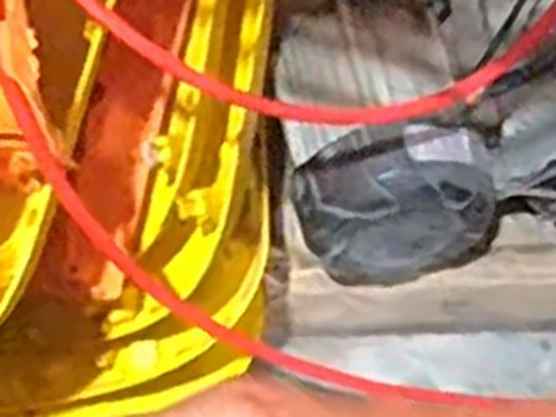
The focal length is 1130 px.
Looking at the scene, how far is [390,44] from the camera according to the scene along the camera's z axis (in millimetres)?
744

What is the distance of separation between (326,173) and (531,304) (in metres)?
0.22

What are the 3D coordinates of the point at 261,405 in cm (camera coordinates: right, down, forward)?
(-0.4, 5.4, 30.4)

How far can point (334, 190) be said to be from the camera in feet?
2.33

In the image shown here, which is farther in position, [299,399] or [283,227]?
[283,227]

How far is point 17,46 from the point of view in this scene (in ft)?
1.86

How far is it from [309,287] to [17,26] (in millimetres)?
339

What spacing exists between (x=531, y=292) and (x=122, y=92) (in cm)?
33.0

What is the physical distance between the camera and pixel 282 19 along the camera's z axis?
2.554ft

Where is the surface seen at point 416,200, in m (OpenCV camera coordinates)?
(0.087, -0.005, 0.704)

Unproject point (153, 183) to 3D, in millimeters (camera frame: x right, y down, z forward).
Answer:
(-78, -15, 714)

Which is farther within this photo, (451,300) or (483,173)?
(451,300)

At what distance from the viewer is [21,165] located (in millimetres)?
625

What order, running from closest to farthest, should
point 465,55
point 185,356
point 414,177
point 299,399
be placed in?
point 299,399, point 414,177, point 185,356, point 465,55

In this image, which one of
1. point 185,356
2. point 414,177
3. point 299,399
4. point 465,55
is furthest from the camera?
point 465,55

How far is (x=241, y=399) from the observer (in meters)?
0.30

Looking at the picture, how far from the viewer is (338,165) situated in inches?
28.09

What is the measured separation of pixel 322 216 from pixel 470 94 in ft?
0.40

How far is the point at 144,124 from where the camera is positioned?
744 mm

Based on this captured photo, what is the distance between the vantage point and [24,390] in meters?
0.78

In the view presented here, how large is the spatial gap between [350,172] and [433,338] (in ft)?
0.80

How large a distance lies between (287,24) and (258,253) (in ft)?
0.52

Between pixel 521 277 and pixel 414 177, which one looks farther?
pixel 521 277
